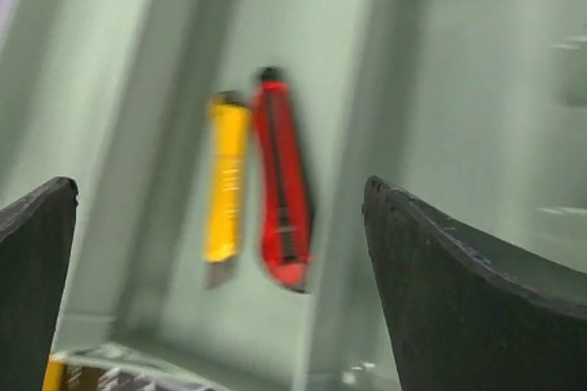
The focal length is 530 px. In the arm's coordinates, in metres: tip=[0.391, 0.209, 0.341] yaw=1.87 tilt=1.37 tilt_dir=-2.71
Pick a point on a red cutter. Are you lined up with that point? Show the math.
Red cutter: pixel (283, 182)
Spot straight below the gripper: (471, 313)
Offset right in the image ≈ -0.073 m
Offset up in the image ≈ 0.073 m
Image right, in the arm's axes = (cos(yaw), sin(yaw)) = (cos(1.87), sin(1.87)) = (-0.295, 0.956)
Image up, in the arm's axes = (-sin(yaw), cos(yaw)) = (-0.956, -0.295)
Move = offset right × image right + offset up × image up = -0.073 × (-0.295, 0.956) + 0.073 × (-0.956, -0.295) = (-0.048, -0.091) m
New position = tip + move = (0.391, 0.209) + (-0.048, -0.091) = (0.343, 0.118) m
Distance to move = √((-0.048)² + (-0.091)²) = 0.103 m
Lined up (within 0.02 m)? 0.103 ≥ 0.02, so no
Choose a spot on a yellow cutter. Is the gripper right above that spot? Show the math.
Yellow cutter: pixel (226, 177)
Spot straight below the gripper: (471, 313)
Offset right in the image ≈ -0.120 m
Offset up in the image ≈ 0.088 m
Image right, in the arm's axes = (cos(yaw), sin(yaw)) = (cos(1.87), sin(1.87)) = (-0.295, 0.956)
Image up, in the arm's axes = (-sin(yaw), cos(yaw)) = (-0.956, -0.295)
Move = offset right × image right + offset up × image up = -0.120 × (-0.295, 0.956) + 0.088 × (-0.956, -0.295) = (-0.049, -0.141) m
New position = tip + move = (0.391, 0.209) + (-0.049, -0.141) = (0.342, 0.068) m
Distance to move = √((-0.049)² + (-0.141)²) = 0.149 m
Lined up (within 0.02 m)? 0.149 ≥ 0.02, so no
